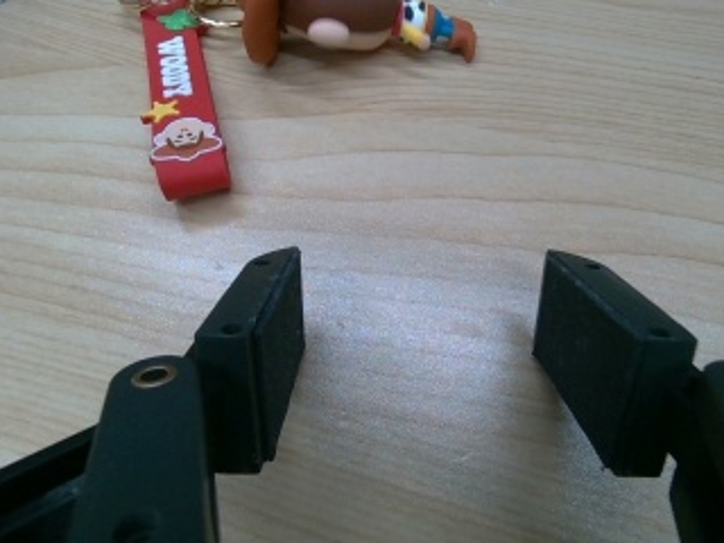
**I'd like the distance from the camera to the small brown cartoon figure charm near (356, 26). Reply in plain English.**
Maybe 14 cm.

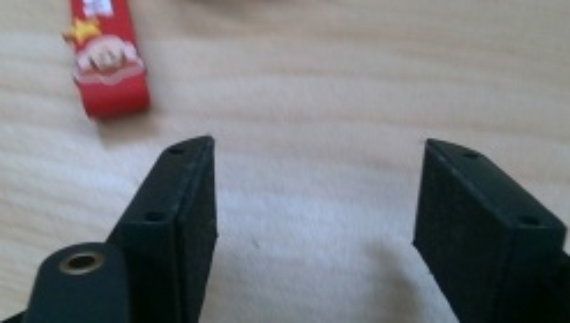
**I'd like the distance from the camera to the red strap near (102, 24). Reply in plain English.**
Maybe 14 cm.

